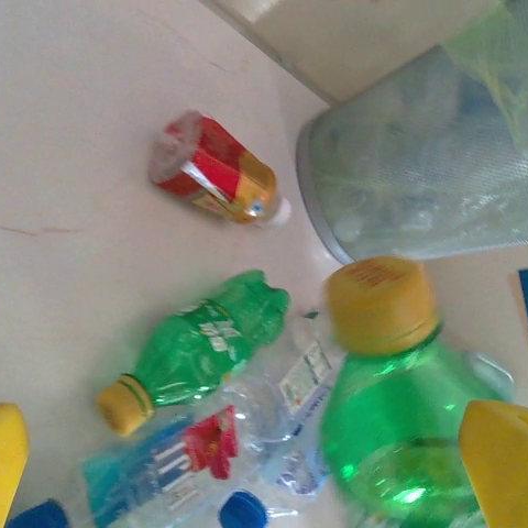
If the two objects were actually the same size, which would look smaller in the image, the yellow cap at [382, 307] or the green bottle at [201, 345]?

the green bottle

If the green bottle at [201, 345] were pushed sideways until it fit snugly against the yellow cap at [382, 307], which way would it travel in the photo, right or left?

right

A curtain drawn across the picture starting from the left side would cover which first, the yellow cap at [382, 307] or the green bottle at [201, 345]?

the green bottle

